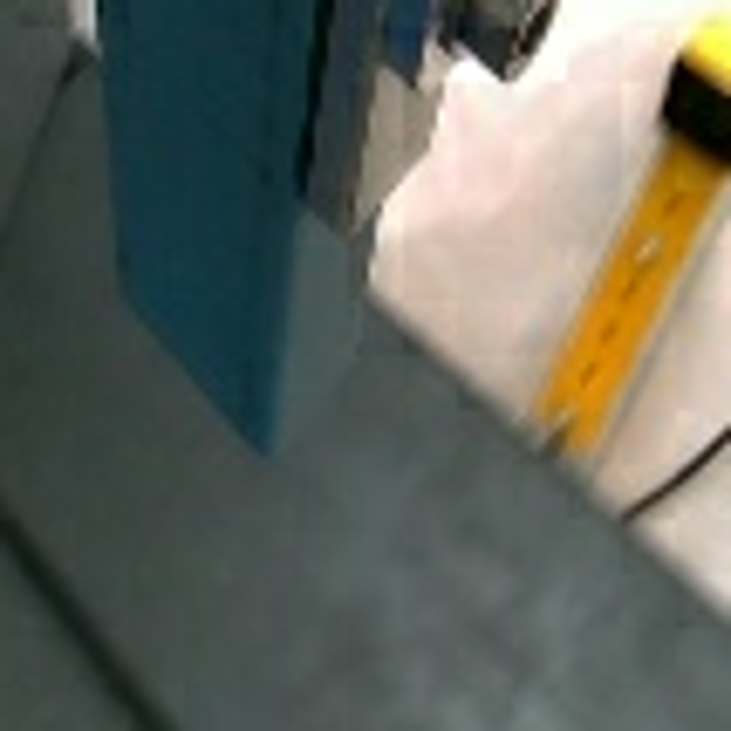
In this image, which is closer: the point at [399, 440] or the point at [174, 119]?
The point at [174, 119] is in front.
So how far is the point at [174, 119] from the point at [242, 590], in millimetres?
approx 376 mm
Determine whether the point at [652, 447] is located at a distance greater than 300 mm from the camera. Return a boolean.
True
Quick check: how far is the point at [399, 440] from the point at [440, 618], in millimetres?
Straight line: 72 mm.
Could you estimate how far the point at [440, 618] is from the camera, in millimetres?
Close to 512 mm.
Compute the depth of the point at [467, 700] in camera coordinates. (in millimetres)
Roughly 497 mm from the viewpoint.
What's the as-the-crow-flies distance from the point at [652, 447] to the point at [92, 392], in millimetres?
I'd say 305 mm.
